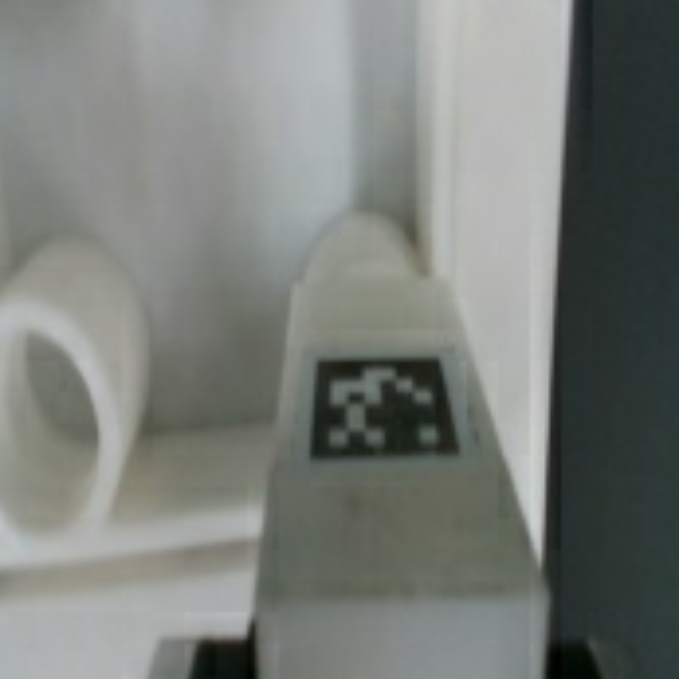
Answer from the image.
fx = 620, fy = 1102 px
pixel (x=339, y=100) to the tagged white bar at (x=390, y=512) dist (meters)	0.082
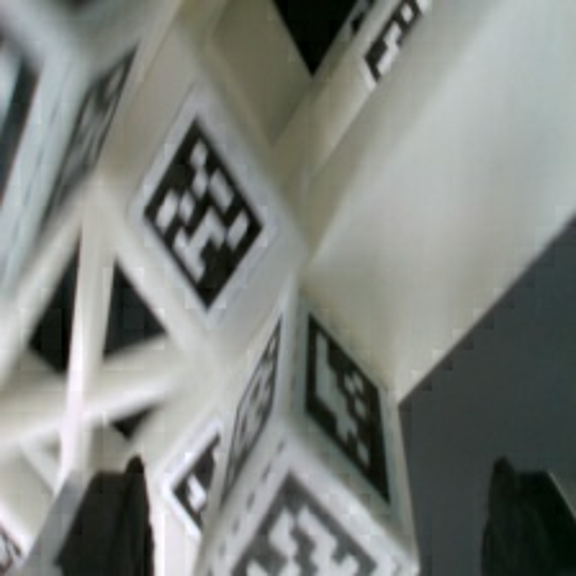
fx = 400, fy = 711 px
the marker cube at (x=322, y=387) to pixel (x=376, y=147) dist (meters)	0.032
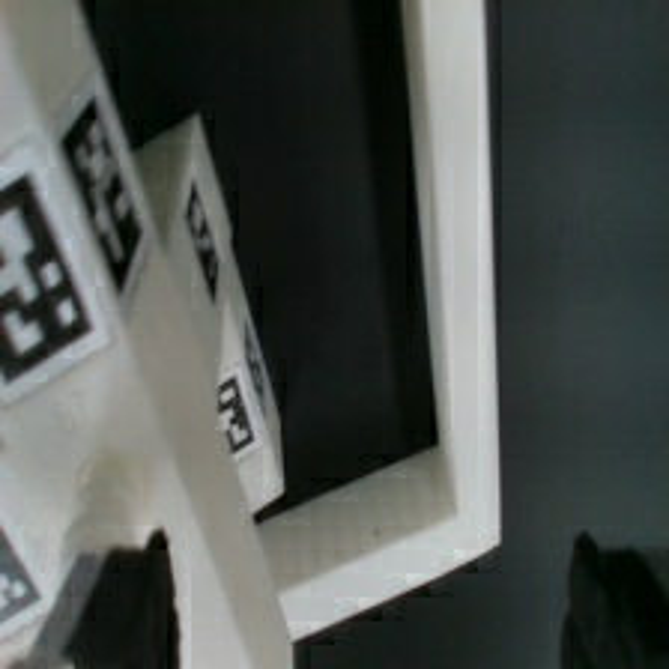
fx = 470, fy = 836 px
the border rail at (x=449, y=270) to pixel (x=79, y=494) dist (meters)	0.132
